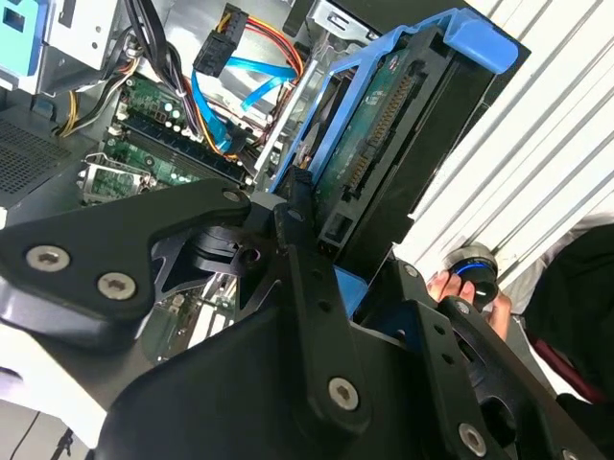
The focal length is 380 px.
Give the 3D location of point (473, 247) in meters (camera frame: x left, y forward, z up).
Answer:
(-0.216, 0.488, -0.025)

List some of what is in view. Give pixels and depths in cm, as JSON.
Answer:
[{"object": "disk", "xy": [384, 126], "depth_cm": 11.4}]

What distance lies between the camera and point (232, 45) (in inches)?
8.20

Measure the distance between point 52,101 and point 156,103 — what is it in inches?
4.56

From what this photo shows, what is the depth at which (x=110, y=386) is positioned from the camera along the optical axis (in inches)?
2.39

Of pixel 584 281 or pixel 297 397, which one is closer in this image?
pixel 297 397

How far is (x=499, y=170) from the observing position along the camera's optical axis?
0.44 meters

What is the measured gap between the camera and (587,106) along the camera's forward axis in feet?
1.29

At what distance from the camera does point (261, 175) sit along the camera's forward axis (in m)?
0.30

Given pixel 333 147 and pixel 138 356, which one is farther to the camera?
pixel 333 147

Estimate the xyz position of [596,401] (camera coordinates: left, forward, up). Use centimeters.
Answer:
(-58.0, 75.1, -34.5)

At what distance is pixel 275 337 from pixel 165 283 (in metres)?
0.04

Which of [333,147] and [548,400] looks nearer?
[548,400]

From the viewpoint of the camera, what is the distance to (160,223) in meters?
0.09

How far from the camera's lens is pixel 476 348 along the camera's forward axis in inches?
4.30

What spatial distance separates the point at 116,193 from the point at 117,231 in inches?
15.92

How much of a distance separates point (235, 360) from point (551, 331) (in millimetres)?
907

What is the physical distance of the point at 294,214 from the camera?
12.3cm
